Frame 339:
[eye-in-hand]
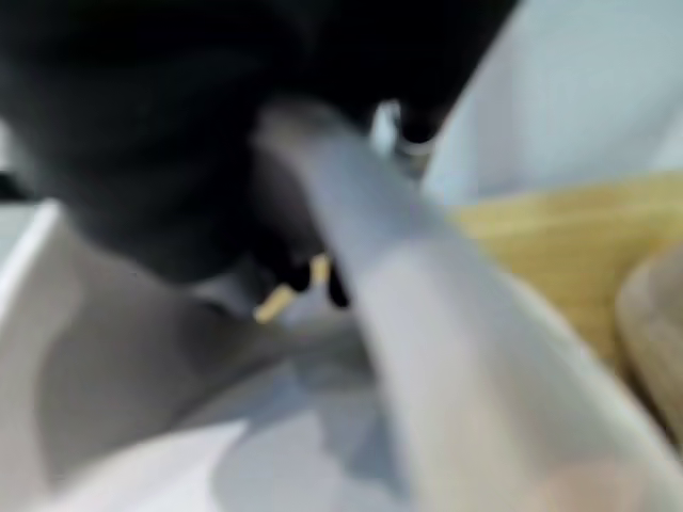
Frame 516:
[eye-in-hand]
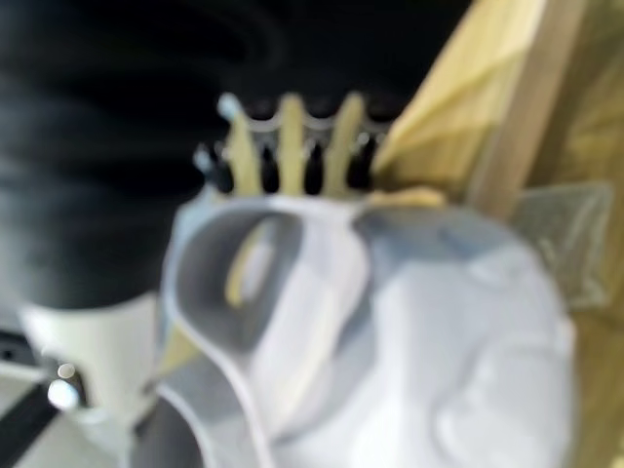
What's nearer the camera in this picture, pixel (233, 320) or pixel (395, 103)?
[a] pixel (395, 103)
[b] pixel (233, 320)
[a] pixel (395, 103)
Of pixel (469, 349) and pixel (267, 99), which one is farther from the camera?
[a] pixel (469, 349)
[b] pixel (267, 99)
[a] pixel (469, 349)
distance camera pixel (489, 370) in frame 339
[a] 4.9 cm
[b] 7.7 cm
[a] 4.9 cm
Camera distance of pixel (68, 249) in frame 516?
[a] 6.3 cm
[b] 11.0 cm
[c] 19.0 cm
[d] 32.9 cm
[a] 6.3 cm
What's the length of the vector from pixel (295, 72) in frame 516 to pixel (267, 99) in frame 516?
0.8 cm.
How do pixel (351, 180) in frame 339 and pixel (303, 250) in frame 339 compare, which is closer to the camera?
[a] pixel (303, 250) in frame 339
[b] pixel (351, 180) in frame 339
[b] pixel (351, 180) in frame 339
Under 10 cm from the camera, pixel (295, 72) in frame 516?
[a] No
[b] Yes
[b] Yes
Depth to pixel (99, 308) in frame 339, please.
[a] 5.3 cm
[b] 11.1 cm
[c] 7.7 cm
[b] 11.1 cm
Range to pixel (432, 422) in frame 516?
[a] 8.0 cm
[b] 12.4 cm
[a] 8.0 cm
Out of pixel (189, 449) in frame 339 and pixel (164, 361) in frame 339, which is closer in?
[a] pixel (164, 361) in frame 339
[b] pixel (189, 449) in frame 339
[b] pixel (189, 449) in frame 339
